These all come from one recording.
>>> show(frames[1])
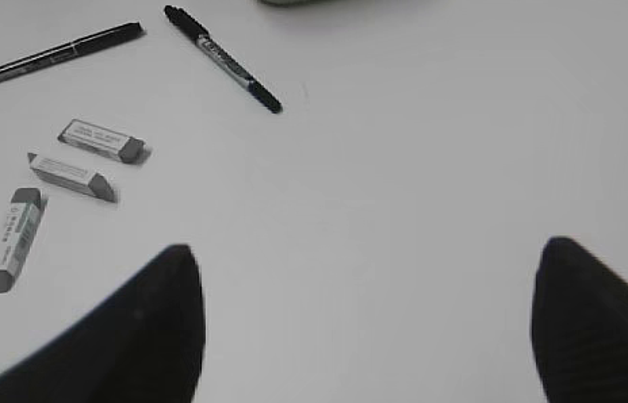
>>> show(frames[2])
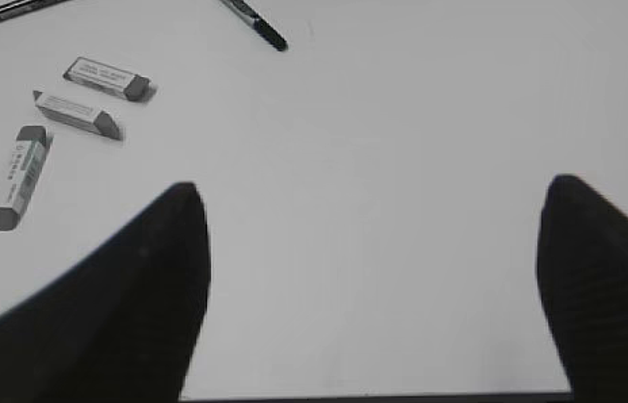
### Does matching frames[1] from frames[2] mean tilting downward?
no

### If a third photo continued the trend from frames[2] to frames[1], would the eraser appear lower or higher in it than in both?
lower

